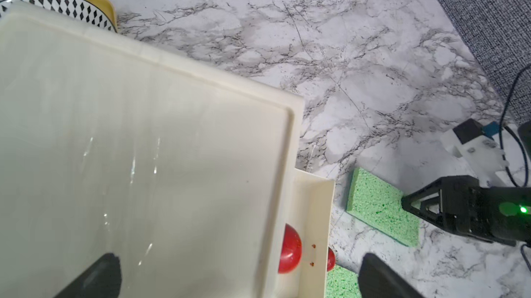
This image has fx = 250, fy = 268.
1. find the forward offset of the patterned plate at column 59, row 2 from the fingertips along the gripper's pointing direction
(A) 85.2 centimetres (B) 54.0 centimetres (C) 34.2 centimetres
C
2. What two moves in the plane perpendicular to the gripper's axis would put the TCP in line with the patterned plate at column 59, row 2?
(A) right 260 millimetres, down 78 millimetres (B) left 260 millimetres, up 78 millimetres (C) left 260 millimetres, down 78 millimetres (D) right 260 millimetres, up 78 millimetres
B
